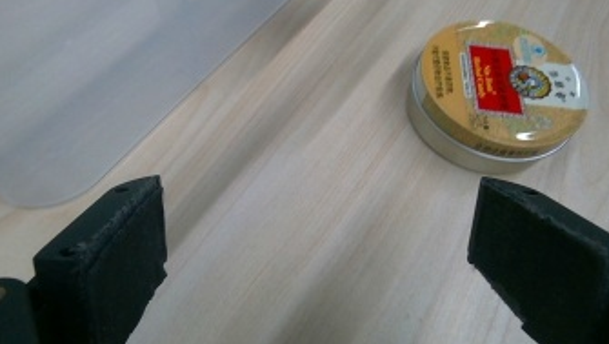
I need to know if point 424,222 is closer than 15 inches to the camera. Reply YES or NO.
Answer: YES
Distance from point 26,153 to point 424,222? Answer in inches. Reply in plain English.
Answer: The distance from point 424,222 to point 26,153 is 6.3 inches.
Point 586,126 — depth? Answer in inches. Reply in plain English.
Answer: The depth of point 586,126 is 7.6 inches.
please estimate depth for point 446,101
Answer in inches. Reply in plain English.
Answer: From where the picture was taken, point 446,101 is about 6.4 inches away.
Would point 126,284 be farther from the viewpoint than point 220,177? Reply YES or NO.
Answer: NO
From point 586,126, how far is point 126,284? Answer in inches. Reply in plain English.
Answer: The real-world distance between point 586,126 and point 126,284 is approximately 8.3 inches.
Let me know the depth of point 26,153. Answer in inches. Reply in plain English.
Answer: The z-distance from the camera to point 26,153 is 5.8 inches.
